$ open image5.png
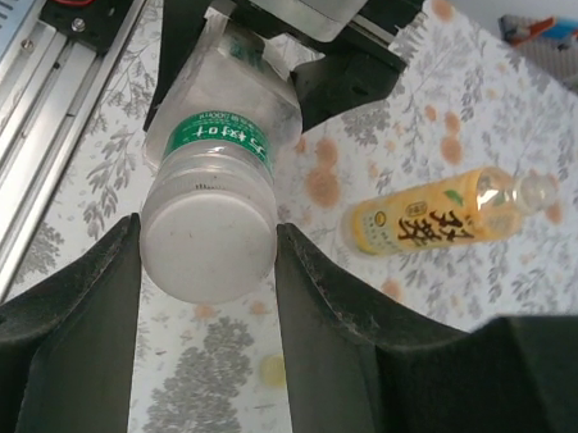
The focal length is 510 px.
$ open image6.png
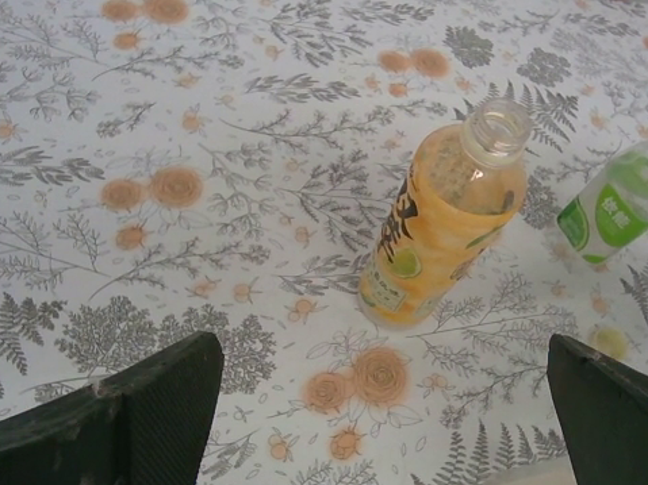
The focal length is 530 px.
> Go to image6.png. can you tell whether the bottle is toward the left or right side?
right
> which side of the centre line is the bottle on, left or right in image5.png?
right
